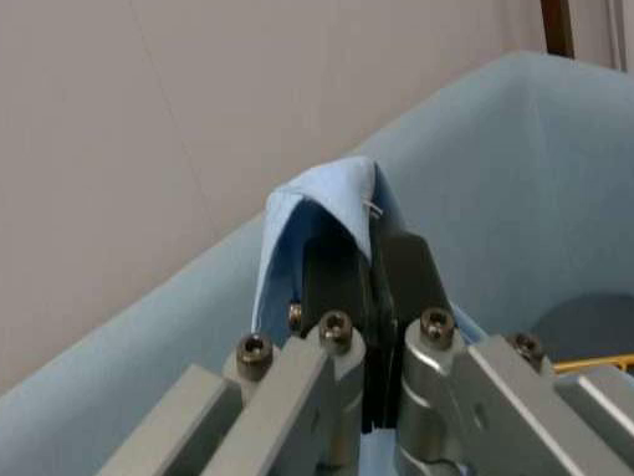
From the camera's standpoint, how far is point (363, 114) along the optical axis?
740 millimetres

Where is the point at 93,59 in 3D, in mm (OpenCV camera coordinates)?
(-305, -183, 546)

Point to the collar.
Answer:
(321, 196)

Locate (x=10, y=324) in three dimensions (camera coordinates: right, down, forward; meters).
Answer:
(-0.415, 0.088, 0.545)

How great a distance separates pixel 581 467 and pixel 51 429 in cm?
57.9

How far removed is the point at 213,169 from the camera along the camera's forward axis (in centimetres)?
64.5

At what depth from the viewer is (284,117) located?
68.0 centimetres

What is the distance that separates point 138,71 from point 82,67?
2.78 inches

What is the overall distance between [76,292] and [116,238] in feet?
0.257

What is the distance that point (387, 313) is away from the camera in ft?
0.341

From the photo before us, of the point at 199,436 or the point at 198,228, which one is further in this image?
the point at 198,228

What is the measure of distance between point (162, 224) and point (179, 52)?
196 millimetres

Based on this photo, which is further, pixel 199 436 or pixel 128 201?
pixel 128 201

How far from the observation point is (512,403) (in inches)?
2.80

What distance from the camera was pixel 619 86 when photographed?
0.606 metres

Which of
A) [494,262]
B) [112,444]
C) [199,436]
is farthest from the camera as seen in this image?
[494,262]

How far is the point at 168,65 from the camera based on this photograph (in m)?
0.595

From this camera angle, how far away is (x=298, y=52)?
0.676 metres
